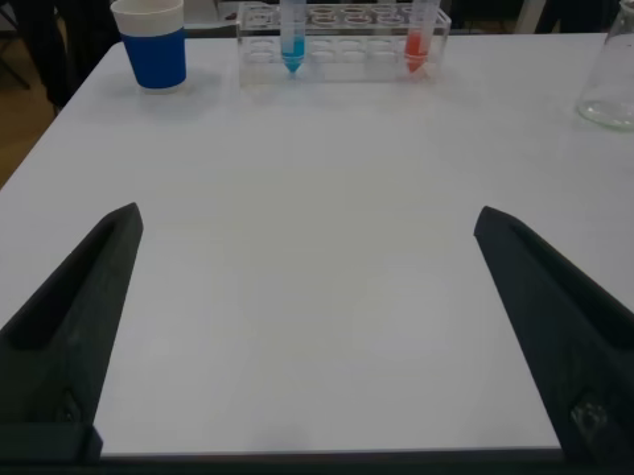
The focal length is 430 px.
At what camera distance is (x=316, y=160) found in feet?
1.311

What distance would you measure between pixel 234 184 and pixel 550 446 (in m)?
0.281

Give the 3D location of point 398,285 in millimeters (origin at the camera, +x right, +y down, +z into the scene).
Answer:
(54, 32, 295)

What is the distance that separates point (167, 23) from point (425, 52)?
299 mm

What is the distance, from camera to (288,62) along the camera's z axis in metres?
0.496

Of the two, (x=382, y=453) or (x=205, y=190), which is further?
(x=205, y=190)

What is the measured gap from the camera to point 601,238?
342 millimetres

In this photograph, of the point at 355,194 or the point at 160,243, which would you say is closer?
the point at 160,243

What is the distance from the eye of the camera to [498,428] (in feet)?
0.750

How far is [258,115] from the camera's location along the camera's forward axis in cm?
45.6

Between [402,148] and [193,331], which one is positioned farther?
[402,148]

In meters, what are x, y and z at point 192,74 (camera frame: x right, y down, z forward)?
(-0.158, -0.206, 0.523)

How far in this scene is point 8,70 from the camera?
2.130 m

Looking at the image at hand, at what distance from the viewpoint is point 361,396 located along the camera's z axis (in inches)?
9.28

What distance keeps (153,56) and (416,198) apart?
1.050ft

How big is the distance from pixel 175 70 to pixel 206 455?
417 mm

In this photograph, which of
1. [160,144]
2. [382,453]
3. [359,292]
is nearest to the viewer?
[382,453]

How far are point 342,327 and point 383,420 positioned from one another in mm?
60

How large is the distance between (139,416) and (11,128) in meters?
2.081

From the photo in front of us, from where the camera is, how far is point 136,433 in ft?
0.691

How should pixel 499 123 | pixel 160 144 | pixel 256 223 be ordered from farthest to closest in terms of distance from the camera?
pixel 499 123
pixel 160 144
pixel 256 223

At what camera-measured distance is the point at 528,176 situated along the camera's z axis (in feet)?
1.300

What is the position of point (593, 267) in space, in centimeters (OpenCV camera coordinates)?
(19.4, 2.1, 31.9)
